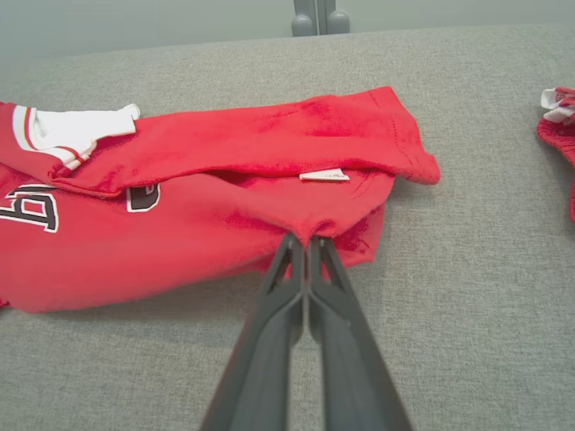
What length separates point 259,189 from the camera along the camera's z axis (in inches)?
8.81

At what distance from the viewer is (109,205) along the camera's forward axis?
0.242 m

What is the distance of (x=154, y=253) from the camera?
19.2 cm

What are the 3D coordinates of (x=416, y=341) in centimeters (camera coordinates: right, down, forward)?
(7.2, 7.0, 19.4)

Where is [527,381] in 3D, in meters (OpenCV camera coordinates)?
(0.126, 0.087, 0.178)

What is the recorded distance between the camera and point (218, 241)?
192 millimetres

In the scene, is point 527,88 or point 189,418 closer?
point 189,418

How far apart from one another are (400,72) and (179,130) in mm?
203

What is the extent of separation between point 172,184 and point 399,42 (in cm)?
27.7

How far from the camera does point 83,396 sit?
206 millimetres

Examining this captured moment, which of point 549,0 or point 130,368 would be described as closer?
point 130,368

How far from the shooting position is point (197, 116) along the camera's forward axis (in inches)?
10.95

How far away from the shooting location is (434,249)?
0.218 metres

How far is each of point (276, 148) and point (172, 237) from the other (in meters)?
0.089

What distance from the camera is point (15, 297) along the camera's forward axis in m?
0.218

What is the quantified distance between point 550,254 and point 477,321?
0.064 metres

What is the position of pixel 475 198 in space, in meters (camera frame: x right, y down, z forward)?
(0.126, -0.011, 0.232)

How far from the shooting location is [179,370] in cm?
20.4

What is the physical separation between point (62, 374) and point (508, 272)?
278mm

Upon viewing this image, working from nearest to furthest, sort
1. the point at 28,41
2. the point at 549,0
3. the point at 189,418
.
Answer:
the point at 189,418, the point at 549,0, the point at 28,41

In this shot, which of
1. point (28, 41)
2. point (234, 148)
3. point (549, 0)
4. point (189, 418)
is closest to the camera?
point (189, 418)

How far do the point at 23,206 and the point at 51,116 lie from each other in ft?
0.404

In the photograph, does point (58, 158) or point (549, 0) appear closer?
point (58, 158)
